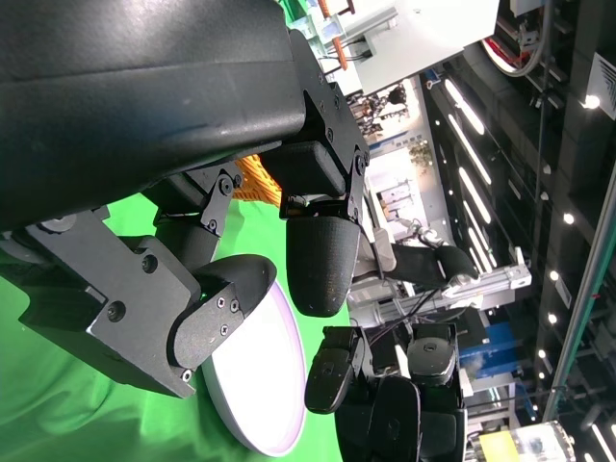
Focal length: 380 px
How far do you reckon the spot at pixel column 575, row 347 is from the plate located at column 261, row 386? I need it in m. No need to be exact. Just the number. 6.0
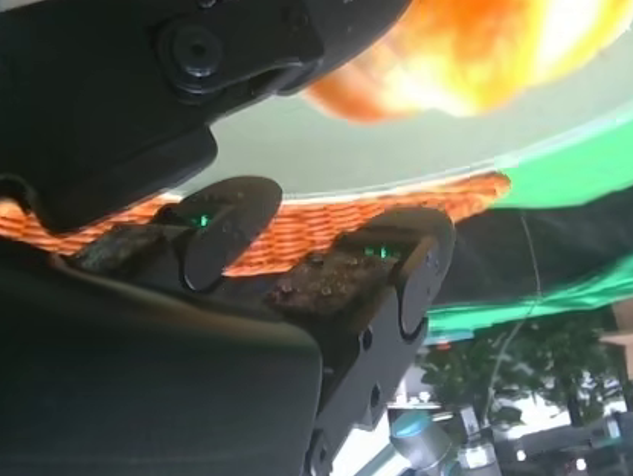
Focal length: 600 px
How far do you reckon the spot at pixel column 522, row 421 is from the spot at pixel column 516, row 470? I need it in m. No need to be exact. Just the number. 1.3
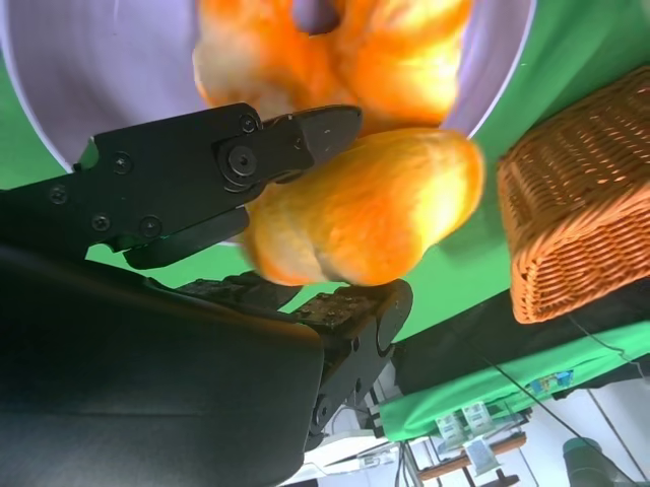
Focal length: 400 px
How far do you reckon the spot at pixel column 620, row 197 is from the spot at pixel column 355, row 460? I need it in m. No need to be exact. Just the number. 1.2
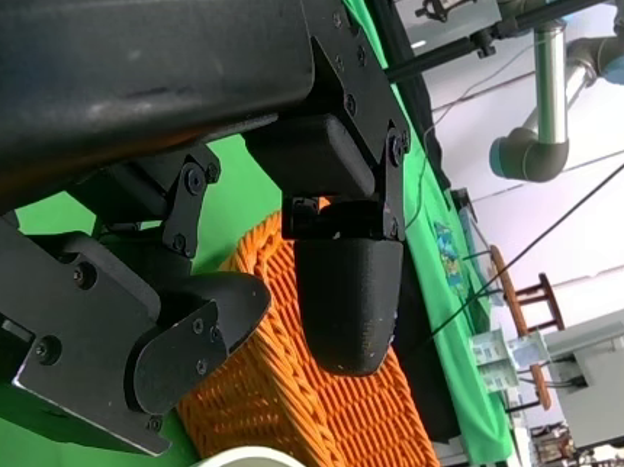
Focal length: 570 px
How far do you reckon the spot at pixel column 222, row 399 is from the spot at pixel column 405, row 57? I need it in m. No need to be exact. Just the number. 1.1
